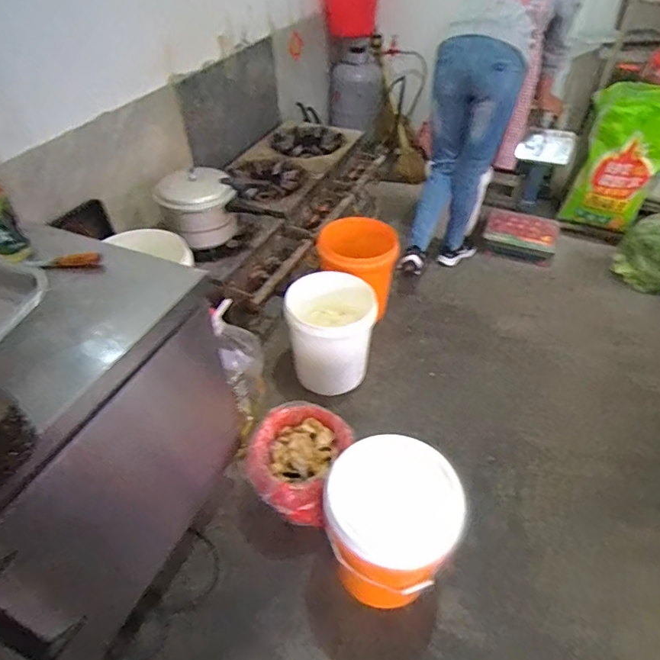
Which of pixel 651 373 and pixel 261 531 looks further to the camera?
pixel 651 373

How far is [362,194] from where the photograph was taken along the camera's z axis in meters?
2.707

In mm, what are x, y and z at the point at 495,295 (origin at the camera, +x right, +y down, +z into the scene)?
(783, -162, 2290)

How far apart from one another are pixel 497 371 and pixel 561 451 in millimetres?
360

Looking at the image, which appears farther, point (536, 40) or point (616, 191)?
point (616, 191)

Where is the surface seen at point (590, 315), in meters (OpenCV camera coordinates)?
(1.176, -0.065, 2.180)

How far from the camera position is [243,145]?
248.4 cm

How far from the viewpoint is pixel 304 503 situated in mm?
1294

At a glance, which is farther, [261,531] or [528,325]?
[528,325]

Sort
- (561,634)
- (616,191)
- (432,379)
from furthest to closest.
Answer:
(616,191), (432,379), (561,634)

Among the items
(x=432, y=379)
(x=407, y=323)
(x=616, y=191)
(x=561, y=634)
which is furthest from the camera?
(x=616, y=191)

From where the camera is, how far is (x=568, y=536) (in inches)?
56.80

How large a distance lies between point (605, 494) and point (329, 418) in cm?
93.6

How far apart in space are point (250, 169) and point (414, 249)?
0.842 m

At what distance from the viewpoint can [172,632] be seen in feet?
4.080

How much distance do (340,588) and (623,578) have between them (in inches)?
31.46

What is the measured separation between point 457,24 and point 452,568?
194.1 centimetres

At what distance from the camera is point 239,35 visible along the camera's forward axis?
7.434 ft

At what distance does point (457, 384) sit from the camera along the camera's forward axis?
5.916ft

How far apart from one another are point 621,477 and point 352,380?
0.944 m

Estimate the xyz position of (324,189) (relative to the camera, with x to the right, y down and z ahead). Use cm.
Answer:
(-2.4, -64.5, 222.6)

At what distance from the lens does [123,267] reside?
1015 millimetres

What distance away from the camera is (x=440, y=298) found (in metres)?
2.234
